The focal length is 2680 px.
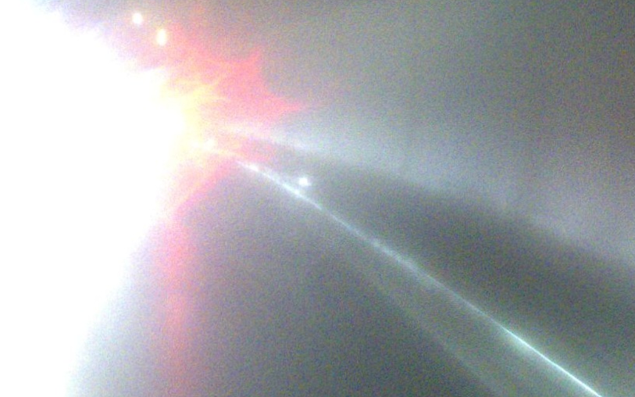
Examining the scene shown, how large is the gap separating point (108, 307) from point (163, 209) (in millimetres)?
1237

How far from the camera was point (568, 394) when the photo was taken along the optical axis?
12.7 m

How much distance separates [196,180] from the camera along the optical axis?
29514 mm

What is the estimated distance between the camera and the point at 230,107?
97.1 ft

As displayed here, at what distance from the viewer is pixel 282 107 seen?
29.5m

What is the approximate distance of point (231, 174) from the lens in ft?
96.9

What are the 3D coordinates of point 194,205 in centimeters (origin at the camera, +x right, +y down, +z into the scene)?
(-135, 8, 2950)

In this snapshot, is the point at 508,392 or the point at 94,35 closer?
the point at 508,392

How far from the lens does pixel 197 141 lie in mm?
29584

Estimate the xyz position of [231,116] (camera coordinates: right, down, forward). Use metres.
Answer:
(-0.95, -0.90, 29.57)

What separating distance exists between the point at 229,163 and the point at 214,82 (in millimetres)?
911

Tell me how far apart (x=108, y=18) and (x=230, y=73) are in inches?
58.1

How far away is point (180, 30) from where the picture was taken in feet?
96.6

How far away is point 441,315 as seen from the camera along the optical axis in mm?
17315

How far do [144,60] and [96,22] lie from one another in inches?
26.9

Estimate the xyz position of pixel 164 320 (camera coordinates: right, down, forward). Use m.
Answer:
(-1.69, 1.34, 29.56)

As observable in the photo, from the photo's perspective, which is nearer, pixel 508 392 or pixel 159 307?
pixel 508 392

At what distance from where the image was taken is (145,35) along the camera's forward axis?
29400 millimetres

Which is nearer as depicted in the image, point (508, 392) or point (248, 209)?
point (508, 392)

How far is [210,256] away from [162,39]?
8.02 feet

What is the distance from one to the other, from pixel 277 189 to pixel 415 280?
9.81 metres
